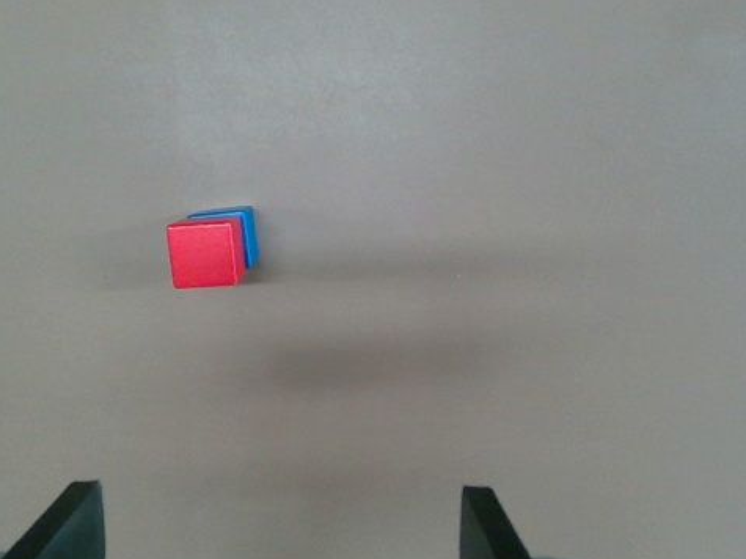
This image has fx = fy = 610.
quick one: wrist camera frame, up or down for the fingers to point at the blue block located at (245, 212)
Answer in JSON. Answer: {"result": "up"}
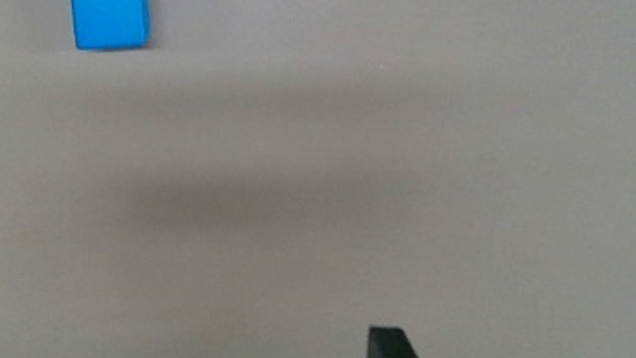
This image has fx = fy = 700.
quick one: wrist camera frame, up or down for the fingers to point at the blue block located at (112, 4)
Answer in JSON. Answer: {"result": "up"}
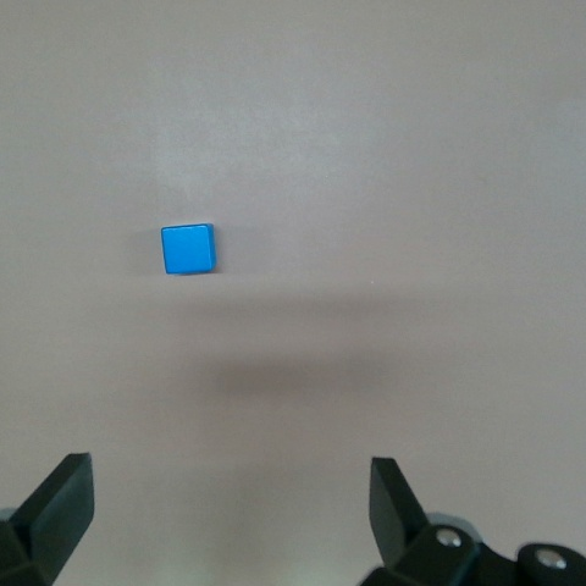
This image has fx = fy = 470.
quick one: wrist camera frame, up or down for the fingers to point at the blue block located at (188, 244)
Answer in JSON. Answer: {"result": "up"}
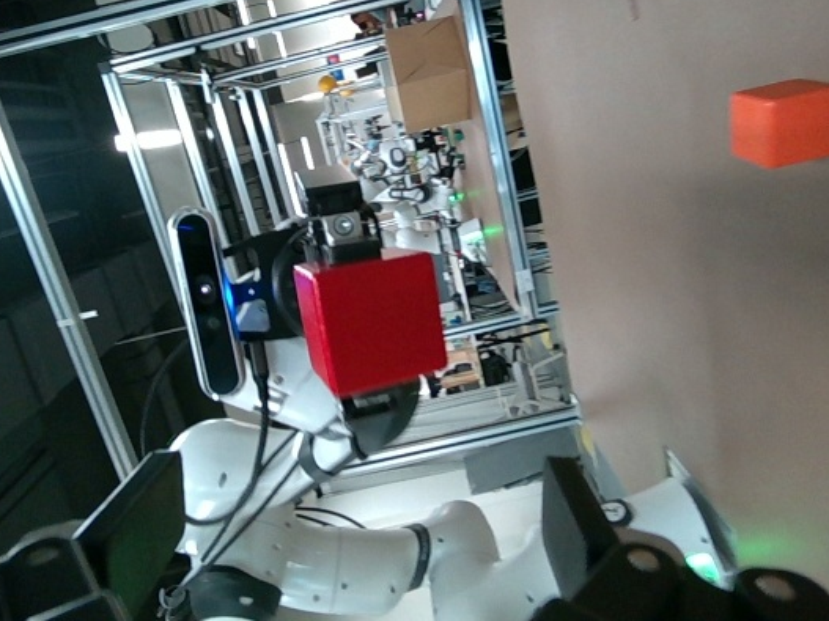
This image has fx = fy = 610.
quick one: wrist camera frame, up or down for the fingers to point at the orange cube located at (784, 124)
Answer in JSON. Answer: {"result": "up"}
